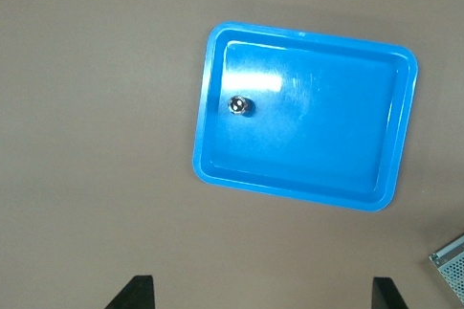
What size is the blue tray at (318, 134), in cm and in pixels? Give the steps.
Actual size: about 33.1 cm
Edges: (201, 98), (405, 132)
Size in the image = sqrt((405 - 201)^2 + (132 - 98)^2) = 207 px
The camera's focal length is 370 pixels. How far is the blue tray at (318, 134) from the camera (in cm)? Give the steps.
Distance = focal length * actual size / size in the image = 370 * 33.1 / 207 = 59.2 cm
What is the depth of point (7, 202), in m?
0.68
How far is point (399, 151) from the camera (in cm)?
58.9
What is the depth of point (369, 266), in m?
0.64
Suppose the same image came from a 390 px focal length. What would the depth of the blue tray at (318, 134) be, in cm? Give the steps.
Distance = focal length * actual size / size in the image = 390 * 33.1 / 207 = 62.4 cm
